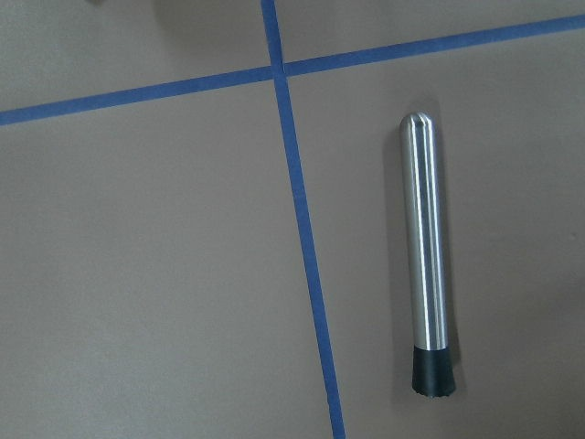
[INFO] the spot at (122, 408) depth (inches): 13.4
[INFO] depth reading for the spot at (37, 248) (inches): 12.8
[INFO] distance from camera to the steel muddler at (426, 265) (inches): 12.4
